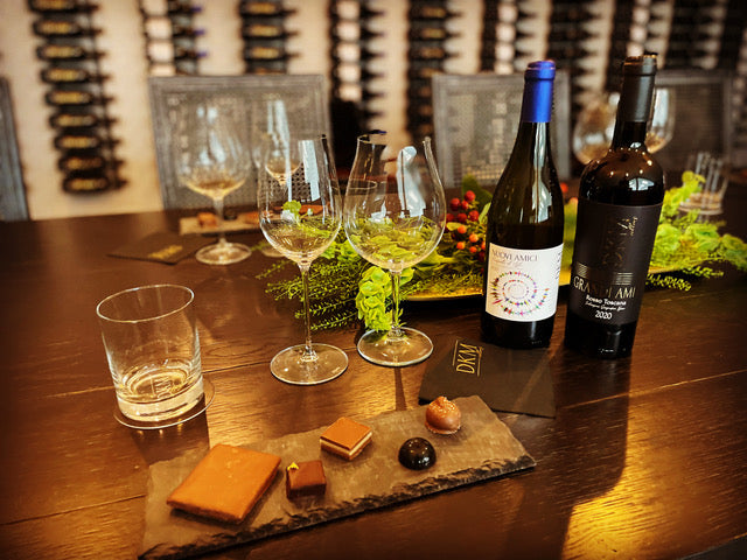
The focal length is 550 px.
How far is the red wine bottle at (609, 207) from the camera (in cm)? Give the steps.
Endpoints: (649, 54), (590, 353)
Real size ≈ 37.9 cm
Size in the image = √((649 − 590)² + (353 − 54)²) = 305 px
Depth = focal length × real size / size in the image = 550 × 37.9 / 305 = 68.3 cm
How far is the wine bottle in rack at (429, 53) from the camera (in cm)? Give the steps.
Endpoints: (409, 53), (449, 53)
Real size ≈ 29.9 cm
Size in the image = 449 − 409 = 40 px
Depth = focal length × real size / size in the image = 550 × 29.9 / 40 = 411.1 cm
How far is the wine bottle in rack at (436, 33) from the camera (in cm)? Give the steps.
Endpoints: (408, 33), (457, 35)
Real size ≈ 36.5 cm
Size in the image = √((457 − 408)² + (35 − 33)²) = 49 px
Depth = focal length × real size / size in the image = 550 × 36.5 / 49 = 409.7 cm
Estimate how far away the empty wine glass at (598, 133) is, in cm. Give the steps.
Endpoints: (599, 96), (587, 164)
Real size ≈ 21.8 cm
Size in the image = √((599 − 587)² + (164 − 96)²) = 69 px
Depth = focal length × real size / size in the image = 550 × 21.8 / 69 = 173.8 cm
